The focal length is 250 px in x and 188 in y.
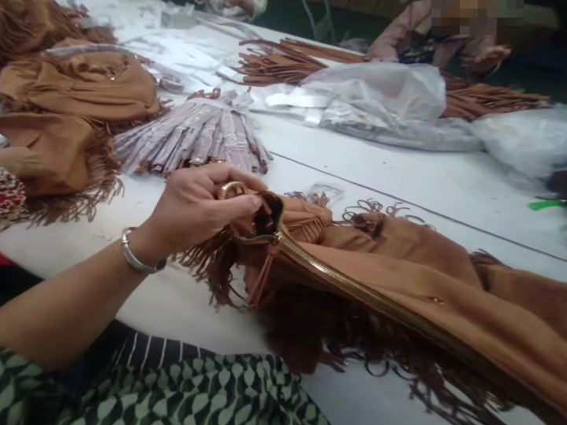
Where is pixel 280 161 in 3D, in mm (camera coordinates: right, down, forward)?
(-12, -191, 707)

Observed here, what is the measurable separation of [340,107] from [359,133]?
140mm

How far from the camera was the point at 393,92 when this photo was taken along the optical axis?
85.1 cm

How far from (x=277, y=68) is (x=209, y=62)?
26.7cm

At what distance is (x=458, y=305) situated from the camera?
1.042 ft

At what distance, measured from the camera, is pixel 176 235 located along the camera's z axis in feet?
0.60

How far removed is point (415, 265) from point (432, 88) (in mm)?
765

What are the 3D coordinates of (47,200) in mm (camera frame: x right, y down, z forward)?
(-557, -34, 480)

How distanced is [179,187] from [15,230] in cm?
56.6

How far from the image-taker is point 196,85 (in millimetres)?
814

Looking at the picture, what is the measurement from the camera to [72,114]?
0.52 m

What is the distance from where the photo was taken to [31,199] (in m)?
0.47

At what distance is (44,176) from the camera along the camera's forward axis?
0.41 metres

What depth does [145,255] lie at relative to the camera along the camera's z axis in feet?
0.62

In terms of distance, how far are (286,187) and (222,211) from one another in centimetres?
50.4

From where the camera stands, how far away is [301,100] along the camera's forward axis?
36.63 inches

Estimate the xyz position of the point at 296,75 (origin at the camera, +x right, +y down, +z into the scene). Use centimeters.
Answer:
(4.9, -69.7, 94.0)
